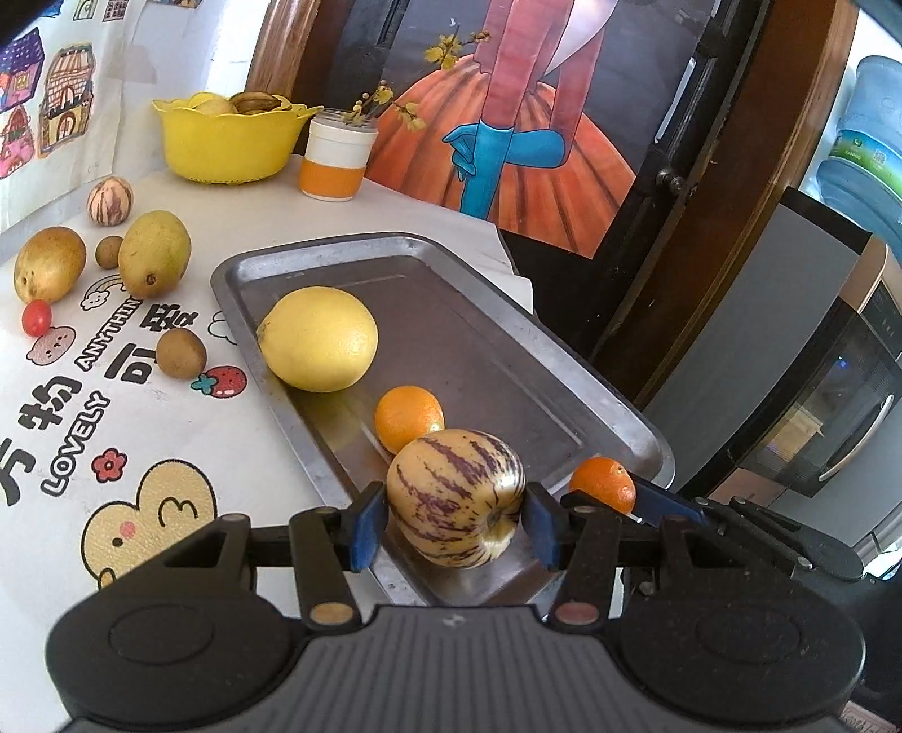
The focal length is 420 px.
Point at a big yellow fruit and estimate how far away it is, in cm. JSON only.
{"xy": [317, 339], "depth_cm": 18.6}
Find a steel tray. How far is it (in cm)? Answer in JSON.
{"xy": [452, 334], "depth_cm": 29.3}
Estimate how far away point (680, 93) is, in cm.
64.8
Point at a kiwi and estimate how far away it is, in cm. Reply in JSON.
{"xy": [180, 349], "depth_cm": 17.5}
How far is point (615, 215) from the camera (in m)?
0.86
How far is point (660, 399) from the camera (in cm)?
80.9
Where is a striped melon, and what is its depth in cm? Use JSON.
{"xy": [455, 484], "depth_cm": 12.7}
